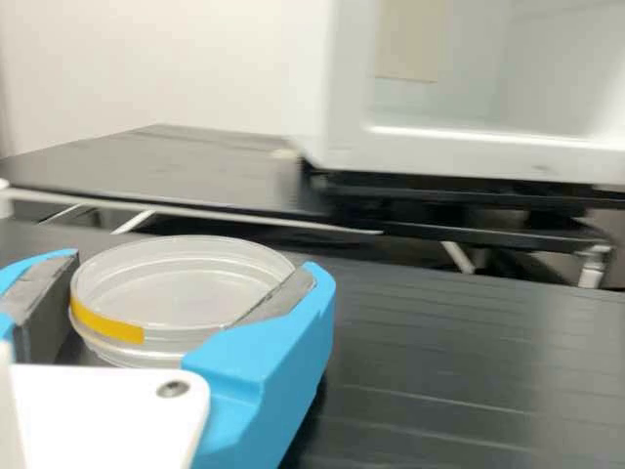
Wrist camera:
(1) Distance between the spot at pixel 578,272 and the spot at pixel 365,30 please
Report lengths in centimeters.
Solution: 27 centimeters
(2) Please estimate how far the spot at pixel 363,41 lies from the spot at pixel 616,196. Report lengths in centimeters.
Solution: 27 centimeters
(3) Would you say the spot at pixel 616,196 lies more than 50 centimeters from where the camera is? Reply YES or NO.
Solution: NO
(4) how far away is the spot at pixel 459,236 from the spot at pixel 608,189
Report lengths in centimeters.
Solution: 15 centimeters
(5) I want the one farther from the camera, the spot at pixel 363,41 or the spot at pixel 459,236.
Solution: The spot at pixel 459,236
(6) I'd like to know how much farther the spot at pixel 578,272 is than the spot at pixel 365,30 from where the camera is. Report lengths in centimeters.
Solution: 6 centimeters
